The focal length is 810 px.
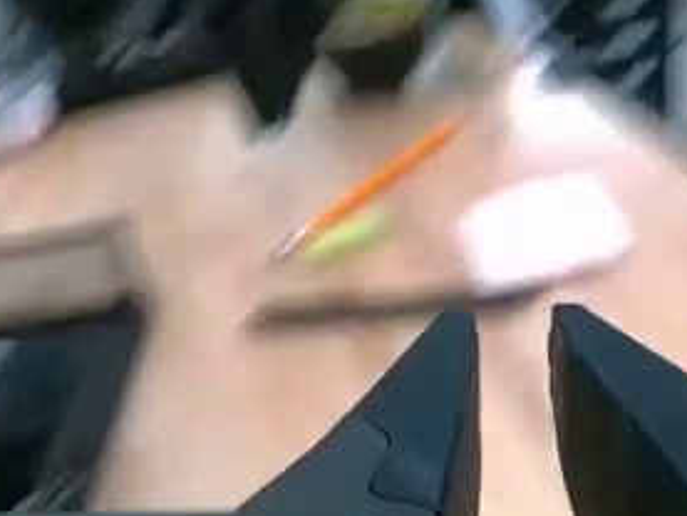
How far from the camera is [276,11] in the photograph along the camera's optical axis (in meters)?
0.452

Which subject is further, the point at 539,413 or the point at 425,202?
the point at 425,202

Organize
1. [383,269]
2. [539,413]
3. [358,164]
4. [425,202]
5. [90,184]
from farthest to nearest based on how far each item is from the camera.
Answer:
1. [90,184]
2. [358,164]
3. [425,202]
4. [383,269]
5. [539,413]

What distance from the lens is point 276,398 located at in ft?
1.201

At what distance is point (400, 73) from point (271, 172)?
141 millimetres

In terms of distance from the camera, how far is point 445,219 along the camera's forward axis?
464 millimetres

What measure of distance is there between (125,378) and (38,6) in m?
0.430

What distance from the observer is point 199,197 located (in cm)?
54.5

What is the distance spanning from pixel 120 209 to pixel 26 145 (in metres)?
0.179

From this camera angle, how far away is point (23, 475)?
1.109 feet

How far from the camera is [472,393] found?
0.264 feet

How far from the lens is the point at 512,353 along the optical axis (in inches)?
14.03

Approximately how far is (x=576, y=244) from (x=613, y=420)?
0.346m

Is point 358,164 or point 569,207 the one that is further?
point 358,164

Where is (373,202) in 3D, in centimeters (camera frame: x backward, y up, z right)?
(-49.7, 3.5, 2.0)

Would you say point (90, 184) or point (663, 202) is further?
point (90, 184)

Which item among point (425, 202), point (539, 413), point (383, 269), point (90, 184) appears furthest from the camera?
point (90, 184)

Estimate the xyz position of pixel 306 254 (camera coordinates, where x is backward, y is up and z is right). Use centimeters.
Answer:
(-46.1, 0.3, -1.9)

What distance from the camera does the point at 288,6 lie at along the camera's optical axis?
0.454 m

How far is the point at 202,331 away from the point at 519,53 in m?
0.387

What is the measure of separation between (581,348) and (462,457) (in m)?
0.024

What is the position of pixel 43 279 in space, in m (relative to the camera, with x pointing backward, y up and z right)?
(-0.437, -0.010, -0.154)

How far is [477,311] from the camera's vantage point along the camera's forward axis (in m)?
0.387
